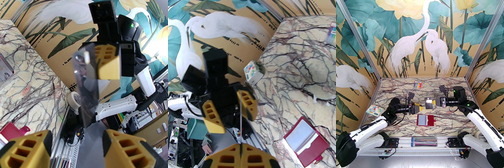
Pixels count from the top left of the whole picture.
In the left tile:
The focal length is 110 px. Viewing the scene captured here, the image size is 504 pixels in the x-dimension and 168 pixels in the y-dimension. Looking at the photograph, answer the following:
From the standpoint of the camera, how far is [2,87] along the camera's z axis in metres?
0.29

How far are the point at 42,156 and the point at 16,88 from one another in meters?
0.37

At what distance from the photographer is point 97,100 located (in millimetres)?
141

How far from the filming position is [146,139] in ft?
7.96

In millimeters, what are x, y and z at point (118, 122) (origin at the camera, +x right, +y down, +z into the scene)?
(280, 307, 812)

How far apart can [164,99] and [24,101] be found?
0.74m

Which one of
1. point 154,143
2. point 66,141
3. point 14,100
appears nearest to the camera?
point 14,100

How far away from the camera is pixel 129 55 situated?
0.18 m

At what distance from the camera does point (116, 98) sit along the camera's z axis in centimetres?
79.8

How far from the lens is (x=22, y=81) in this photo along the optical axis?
407mm

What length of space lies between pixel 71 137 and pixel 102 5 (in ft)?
1.56

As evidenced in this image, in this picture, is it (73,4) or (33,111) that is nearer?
(33,111)

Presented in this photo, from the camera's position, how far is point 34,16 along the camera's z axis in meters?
0.59

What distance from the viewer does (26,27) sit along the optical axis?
61.7 centimetres

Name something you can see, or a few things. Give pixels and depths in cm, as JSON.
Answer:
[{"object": "VIP card", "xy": [1, 68], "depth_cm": 27.8}]

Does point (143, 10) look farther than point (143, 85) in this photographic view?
Yes

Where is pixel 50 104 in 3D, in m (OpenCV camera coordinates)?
(-0.153, 0.093, 0.481)

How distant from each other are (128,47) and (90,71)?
0.383 feet
